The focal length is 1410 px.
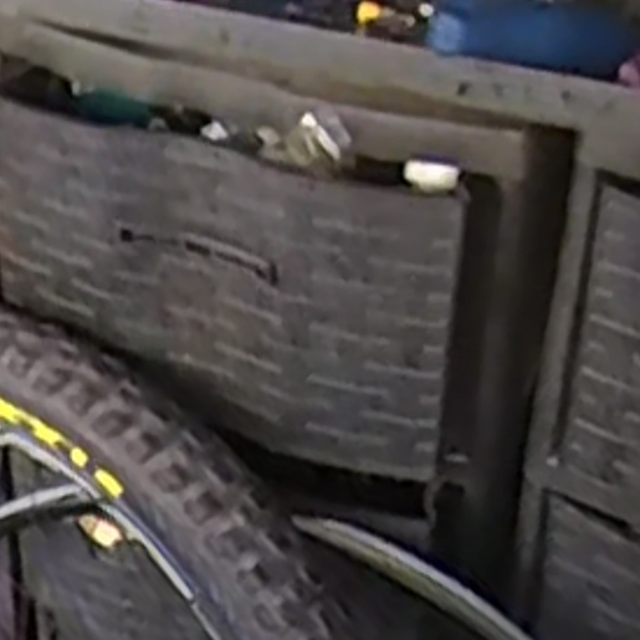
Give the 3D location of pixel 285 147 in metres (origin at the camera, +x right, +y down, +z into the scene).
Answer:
(-0.018, -0.089, 0.723)

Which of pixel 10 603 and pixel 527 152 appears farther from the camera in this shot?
pixel 10 603

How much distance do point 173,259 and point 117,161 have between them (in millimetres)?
64

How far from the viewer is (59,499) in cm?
86.4

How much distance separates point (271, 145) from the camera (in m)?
0.76

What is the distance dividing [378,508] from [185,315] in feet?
0.52

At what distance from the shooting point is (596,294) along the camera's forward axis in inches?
29.04

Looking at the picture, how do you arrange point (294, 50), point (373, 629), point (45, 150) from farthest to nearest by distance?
point (373, 629) > point (45, 150) > point (294, 50)

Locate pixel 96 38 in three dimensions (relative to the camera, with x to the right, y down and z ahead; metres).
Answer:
(-0.122, -0.153, 0.756)

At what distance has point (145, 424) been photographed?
2.553ft

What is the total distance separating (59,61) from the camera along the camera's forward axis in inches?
31.14

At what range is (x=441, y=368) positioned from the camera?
765 millimetres

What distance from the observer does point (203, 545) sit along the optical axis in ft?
2.47

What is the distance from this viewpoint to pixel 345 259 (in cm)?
73.8

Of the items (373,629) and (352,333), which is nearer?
(352,333)

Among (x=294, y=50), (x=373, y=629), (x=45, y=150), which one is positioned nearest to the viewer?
(x=294, y=50)

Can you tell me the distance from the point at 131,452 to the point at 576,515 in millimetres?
255

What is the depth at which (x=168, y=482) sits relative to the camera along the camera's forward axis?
0.76 meters

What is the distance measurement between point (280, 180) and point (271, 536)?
189 mm

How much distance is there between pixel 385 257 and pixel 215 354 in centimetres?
13.8

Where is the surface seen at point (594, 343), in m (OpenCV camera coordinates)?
(0.145, 0.012, 0.748)

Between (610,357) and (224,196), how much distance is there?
0.726ft

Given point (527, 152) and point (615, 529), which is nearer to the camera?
point (527, 152)
